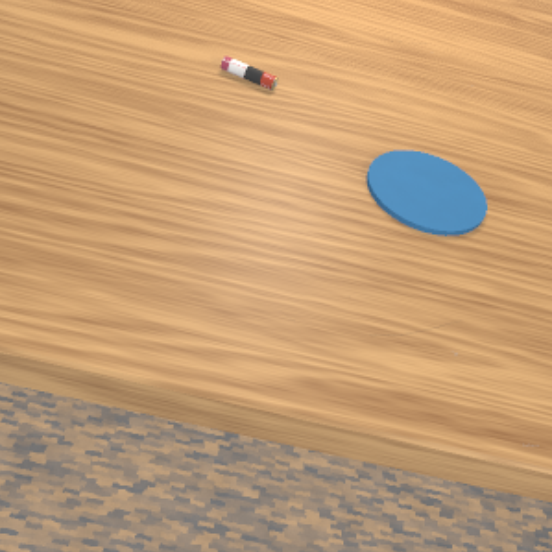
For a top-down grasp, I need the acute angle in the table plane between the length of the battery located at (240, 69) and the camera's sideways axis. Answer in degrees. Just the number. 24
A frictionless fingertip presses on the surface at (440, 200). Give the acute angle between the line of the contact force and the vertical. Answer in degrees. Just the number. 0
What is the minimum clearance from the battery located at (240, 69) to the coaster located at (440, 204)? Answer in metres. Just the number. 0.101
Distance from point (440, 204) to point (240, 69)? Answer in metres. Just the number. 0.185
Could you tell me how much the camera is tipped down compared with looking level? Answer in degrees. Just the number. 46
